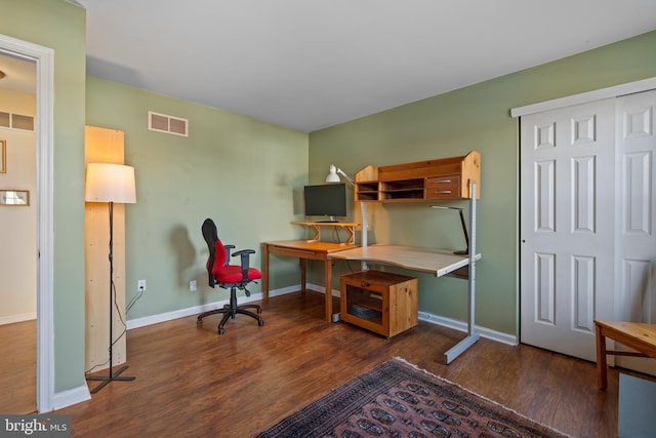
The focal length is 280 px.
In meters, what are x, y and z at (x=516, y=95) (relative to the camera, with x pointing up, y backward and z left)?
(1.10, -2.54, -1.69)

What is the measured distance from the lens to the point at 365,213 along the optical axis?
11.5 ft

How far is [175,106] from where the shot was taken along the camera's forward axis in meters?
3.17

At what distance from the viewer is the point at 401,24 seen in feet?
6.30

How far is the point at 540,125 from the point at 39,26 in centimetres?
358

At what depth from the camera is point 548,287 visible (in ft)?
7.97

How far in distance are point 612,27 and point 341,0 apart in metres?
1.87

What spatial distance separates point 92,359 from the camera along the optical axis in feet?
6.89

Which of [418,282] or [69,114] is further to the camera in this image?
[418,282]

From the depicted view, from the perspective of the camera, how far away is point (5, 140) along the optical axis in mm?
2906

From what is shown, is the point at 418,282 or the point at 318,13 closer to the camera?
the point at 318,13

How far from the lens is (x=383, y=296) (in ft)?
8.72

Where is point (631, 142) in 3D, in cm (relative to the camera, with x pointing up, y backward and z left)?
(56, -207, -222)

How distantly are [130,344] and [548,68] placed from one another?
4.34 metres

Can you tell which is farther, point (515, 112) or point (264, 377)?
point (515, 112)

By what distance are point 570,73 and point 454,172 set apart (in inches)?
44.6

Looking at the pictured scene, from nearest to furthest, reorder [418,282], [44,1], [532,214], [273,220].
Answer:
[44,1] → [532,214] → [418,282] → [273,220]

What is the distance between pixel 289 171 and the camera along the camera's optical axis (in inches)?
168

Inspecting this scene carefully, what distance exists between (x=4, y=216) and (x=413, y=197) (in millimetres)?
4269

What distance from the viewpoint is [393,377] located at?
202cm

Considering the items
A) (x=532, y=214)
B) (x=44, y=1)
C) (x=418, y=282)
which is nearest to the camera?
(x=44, y=1)

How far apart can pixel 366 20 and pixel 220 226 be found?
270 centimetres

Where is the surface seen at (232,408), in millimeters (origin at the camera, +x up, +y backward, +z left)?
(-1146, -1714, 579)
